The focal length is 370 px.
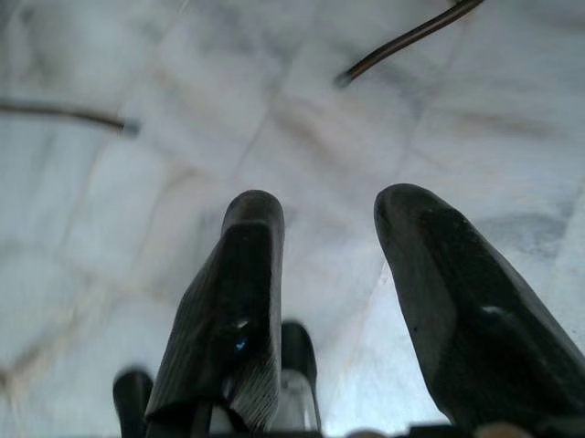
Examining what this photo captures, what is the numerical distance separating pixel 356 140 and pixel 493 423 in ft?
2.10

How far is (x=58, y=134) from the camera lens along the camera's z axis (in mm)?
771

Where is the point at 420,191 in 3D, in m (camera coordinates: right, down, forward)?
(0.034, -0.006, 0.099)

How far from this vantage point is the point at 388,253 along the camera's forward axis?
93mm

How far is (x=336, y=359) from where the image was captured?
59.7 cm

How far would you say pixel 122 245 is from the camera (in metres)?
0.66

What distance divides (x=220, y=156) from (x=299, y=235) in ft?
0.70

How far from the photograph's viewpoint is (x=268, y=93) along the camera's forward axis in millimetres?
735

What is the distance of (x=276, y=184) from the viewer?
665 millimetres

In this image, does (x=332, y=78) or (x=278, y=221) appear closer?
(x=278, y=221)

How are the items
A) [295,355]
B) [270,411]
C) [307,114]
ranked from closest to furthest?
[270,411] → [295,355] → [307,114]

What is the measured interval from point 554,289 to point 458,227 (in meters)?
0.68

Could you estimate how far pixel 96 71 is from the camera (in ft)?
2.63

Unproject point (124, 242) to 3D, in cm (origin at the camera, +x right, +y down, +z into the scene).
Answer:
(-29.9, 5.3, 65.7)

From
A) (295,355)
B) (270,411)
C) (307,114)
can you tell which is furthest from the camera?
(307,114)

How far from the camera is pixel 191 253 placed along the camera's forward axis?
64.4 centimetres

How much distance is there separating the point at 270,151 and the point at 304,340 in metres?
0.34

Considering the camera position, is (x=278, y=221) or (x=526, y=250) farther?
(x=526, y=250)

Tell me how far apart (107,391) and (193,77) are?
0.61 m

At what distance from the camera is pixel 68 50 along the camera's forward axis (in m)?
0.82

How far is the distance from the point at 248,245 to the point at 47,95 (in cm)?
93.8

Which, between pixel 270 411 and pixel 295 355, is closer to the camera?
pixel 270 411

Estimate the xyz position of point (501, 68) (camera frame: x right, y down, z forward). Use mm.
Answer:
(466, -320, 818)
